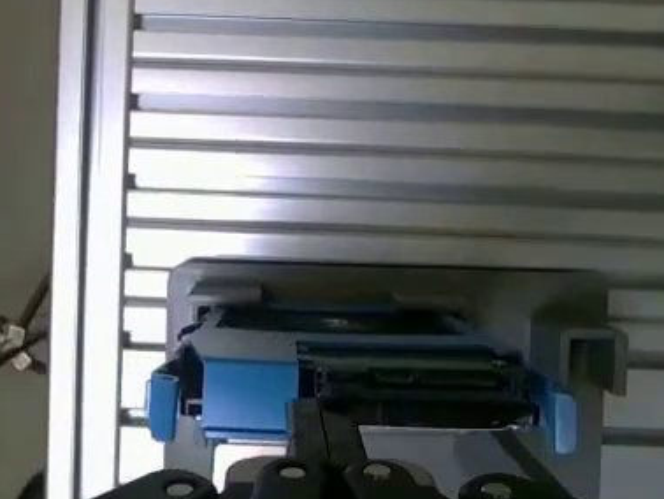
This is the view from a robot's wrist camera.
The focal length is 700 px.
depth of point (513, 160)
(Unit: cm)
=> 36.1 cm.
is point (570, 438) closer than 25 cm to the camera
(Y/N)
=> Y.
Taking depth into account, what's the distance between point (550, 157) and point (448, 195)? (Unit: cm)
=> 5.6 cm.
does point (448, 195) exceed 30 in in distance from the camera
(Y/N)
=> N.
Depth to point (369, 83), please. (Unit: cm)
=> 34.9 cm.
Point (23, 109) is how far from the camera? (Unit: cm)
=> 109.2 cm.
